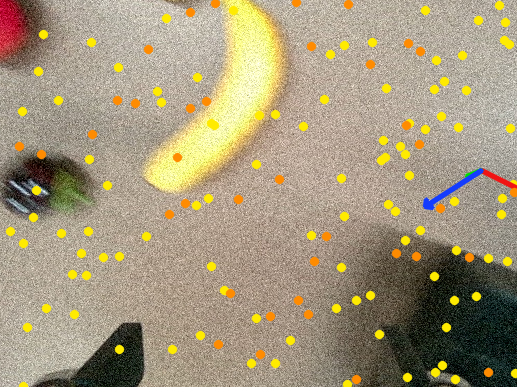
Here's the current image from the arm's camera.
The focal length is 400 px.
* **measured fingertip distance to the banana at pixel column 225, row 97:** 23 centimeters
